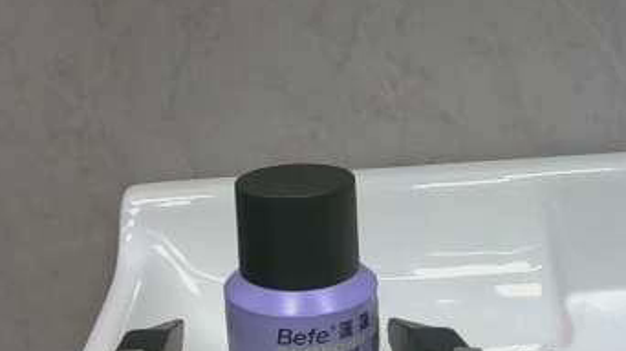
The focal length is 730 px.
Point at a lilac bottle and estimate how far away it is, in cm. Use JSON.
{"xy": [299, 297], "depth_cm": 19.4}
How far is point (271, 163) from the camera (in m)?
0.381
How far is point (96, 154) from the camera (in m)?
0.381
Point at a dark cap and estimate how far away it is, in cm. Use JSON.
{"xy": [295, 209], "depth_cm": 19.1}
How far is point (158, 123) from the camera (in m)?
0.376
